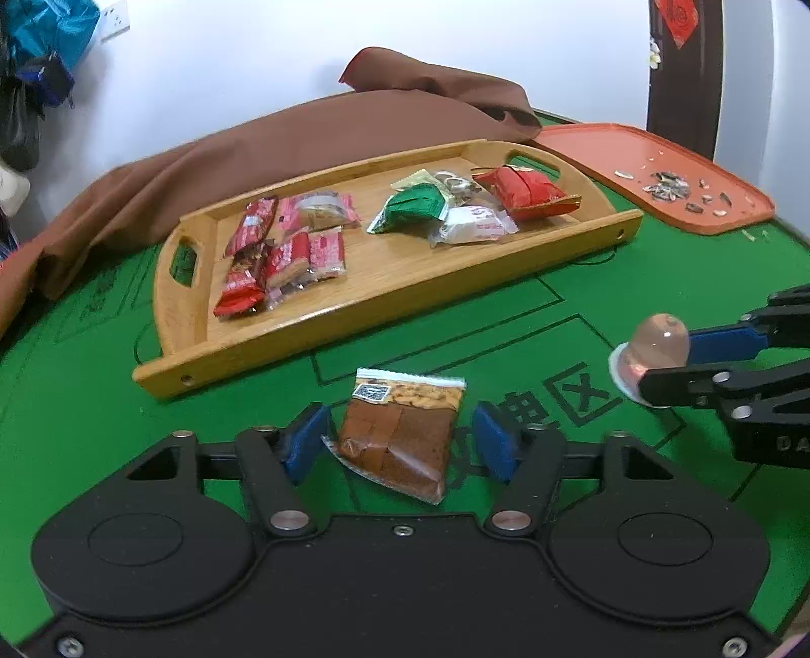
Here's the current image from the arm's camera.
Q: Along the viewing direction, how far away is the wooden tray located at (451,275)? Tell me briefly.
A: About 21.8 cm.
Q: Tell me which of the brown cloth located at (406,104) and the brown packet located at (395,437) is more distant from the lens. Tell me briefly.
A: The brown cloth is the more distant one.
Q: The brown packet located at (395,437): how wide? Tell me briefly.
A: 4.5 cm or so.
